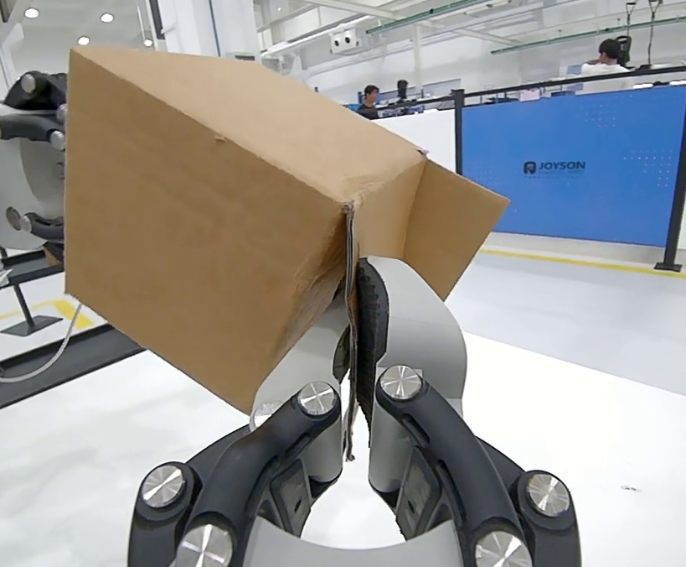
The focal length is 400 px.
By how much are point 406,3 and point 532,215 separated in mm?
4188

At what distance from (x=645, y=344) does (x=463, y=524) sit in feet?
6.298

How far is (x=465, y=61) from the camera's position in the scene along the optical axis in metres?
5.179

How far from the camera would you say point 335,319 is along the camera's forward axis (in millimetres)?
110

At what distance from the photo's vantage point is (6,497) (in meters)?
0.366

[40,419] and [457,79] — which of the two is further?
[457,79]

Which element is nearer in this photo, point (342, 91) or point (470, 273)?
point (470, 273)

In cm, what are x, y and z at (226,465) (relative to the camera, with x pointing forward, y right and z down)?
(7.1, -2.0, 3.1)

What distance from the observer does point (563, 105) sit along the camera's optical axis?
7.547 ft

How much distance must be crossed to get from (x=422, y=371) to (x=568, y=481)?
28.9 cm

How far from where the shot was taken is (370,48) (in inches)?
218.50

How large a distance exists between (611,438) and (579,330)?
1.602 meters

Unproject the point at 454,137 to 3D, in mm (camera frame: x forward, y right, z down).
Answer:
(2751, 722, -990)

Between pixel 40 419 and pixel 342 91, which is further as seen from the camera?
pixel 342 91

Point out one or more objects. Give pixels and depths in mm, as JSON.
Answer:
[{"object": "carton", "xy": [193, 212], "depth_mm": 117}]

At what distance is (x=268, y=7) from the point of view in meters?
5.690

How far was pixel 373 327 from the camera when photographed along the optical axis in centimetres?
10.1

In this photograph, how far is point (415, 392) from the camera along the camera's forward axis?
0.080m
